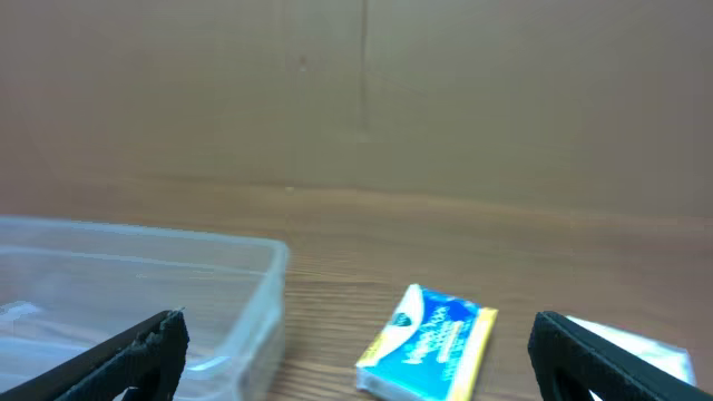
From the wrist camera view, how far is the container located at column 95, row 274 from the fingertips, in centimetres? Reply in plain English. 37.8 cm from the fingertips.
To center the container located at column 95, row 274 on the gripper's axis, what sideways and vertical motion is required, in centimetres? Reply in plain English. Move 26.4 cm left and 15.0 cm down.
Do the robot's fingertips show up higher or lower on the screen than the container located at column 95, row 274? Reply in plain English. In the photo, the robot's fingertips appear lower than the container located at column 95, row 274.
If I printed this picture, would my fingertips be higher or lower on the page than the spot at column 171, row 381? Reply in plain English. In the picture, the fingertips appear higher than the spot at column 171, row 381.
